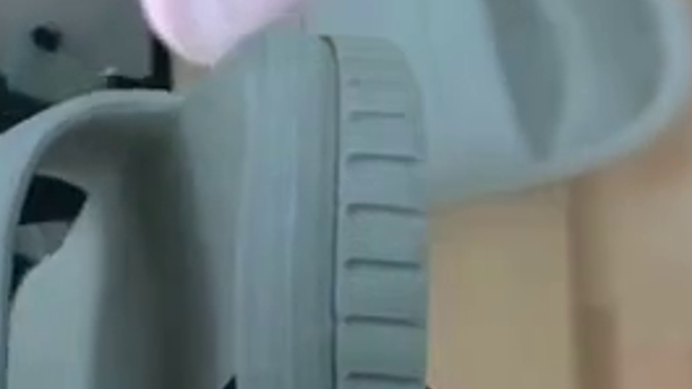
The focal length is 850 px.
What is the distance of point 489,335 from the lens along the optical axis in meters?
0.360

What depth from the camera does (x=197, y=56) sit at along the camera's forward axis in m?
0.465

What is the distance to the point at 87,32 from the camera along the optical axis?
1.931 meters

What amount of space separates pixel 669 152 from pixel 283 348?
327 millimetres

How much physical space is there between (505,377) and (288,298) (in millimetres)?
292

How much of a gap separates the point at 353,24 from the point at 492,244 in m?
0.107

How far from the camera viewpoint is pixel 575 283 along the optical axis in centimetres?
39.2

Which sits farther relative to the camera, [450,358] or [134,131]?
[450,358]

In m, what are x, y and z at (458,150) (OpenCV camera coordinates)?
(0.040, -0.016, 0.316)

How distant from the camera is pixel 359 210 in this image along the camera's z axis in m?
0.086

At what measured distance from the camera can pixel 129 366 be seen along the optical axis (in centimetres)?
14.2

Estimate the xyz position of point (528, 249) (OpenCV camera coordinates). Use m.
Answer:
(0.074, 0.023, 0.358)

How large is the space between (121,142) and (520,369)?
25.7cm

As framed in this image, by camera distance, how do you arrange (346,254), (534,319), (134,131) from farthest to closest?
1. (534,319)
2. (134,131)
3. (346,254)

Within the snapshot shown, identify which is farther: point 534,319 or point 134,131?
point 534,319

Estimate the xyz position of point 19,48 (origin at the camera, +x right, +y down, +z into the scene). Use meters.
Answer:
(-0.825, -0.369, 2.092)

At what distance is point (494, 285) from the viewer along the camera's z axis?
36.1 centimetres

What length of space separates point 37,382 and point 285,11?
0.261 meters

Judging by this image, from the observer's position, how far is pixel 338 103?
0.091 meters

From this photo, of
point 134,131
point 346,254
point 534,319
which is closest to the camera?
point 346,254

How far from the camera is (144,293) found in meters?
0.141

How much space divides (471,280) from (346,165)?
0.285 meters
